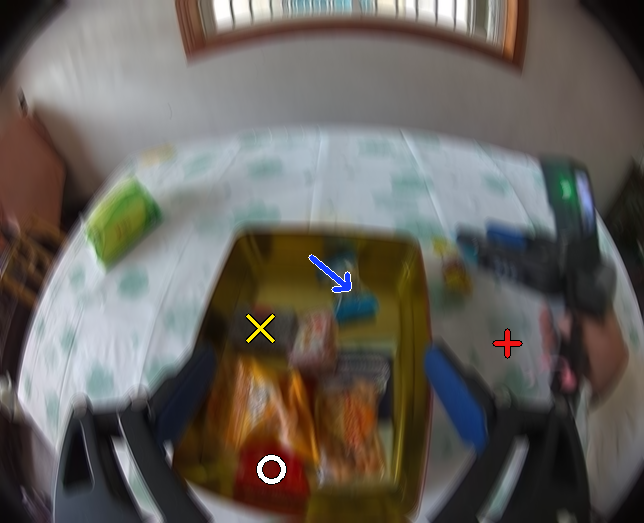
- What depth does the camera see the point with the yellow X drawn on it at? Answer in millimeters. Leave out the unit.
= 197
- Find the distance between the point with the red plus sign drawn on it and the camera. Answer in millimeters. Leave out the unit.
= 196
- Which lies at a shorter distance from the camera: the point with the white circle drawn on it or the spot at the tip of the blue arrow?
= point with the white circle drawn on it
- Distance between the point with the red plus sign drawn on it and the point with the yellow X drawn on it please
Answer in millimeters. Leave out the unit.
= 245
